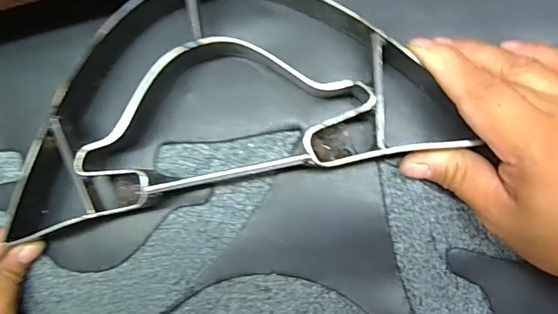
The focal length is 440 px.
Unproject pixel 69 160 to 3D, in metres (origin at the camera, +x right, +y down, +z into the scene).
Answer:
(-0.119, 0.002, 0.239)

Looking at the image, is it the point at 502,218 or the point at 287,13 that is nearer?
the point at 502,218

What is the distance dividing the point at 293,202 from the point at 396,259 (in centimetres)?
6.7

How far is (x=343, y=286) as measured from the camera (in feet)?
0.838

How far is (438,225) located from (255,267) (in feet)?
0.355

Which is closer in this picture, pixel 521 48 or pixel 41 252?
pixel 521 48

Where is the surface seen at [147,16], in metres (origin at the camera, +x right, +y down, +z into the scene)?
(-0.084, -0.089, 0.274)

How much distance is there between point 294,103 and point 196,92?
0.061m

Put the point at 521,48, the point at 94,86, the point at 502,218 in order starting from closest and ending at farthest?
the point at 502,218, the point at 521,48, the point at 94,86

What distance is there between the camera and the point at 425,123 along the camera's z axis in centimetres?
25.4

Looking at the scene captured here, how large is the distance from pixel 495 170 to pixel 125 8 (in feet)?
0.701

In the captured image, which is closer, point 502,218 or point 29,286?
point 502,218

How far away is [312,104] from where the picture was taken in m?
0.262

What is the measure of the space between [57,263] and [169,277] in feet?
0.249

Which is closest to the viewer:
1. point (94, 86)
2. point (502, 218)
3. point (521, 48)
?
point (502, 218)

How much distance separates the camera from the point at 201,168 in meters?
0.269

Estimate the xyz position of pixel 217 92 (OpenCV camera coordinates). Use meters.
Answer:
(-0.038, -0.040, 0.268)

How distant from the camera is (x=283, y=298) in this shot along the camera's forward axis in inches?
10.18

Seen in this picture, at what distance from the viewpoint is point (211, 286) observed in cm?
26.2

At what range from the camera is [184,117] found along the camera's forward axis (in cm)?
27.1

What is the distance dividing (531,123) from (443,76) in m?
0.043

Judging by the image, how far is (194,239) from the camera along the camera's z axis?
0.872 feet

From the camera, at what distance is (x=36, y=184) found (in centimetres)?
25.2
